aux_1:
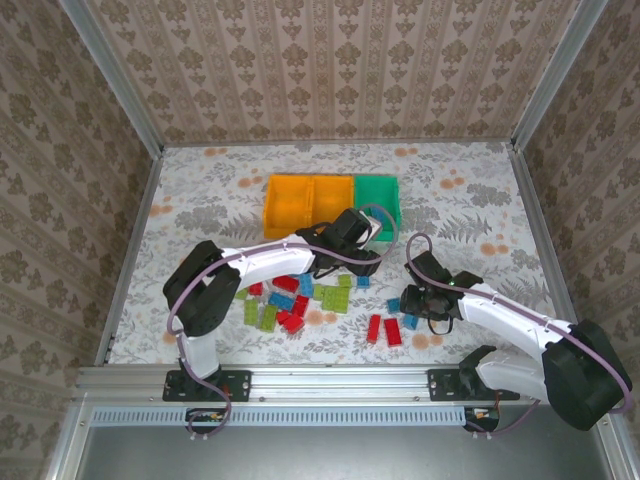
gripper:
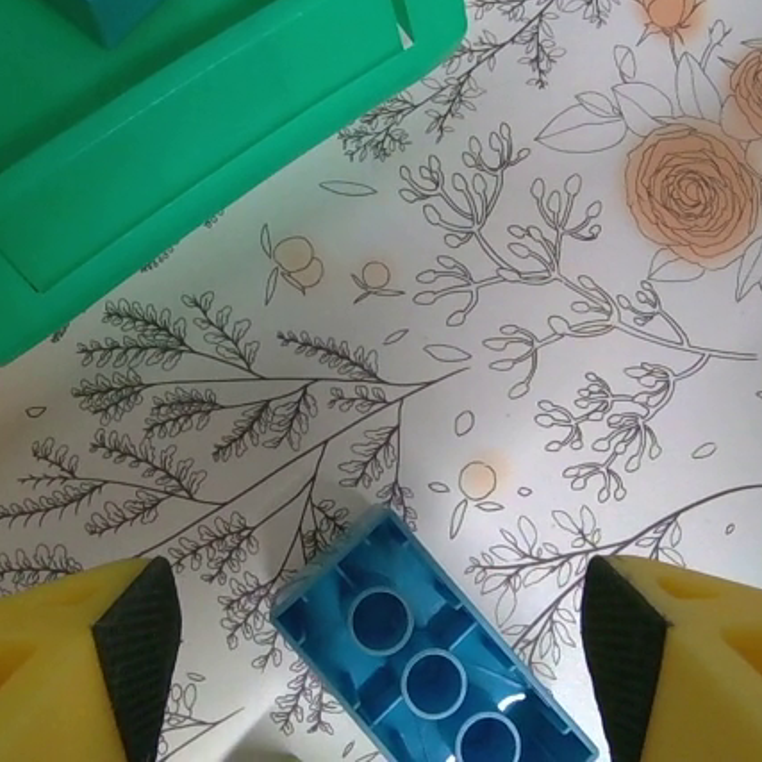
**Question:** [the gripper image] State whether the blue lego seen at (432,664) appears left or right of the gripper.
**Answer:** right

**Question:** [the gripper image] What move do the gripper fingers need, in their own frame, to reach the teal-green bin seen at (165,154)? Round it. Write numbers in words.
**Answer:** four centimetres to the left; five centimetres up; six centimetres forward

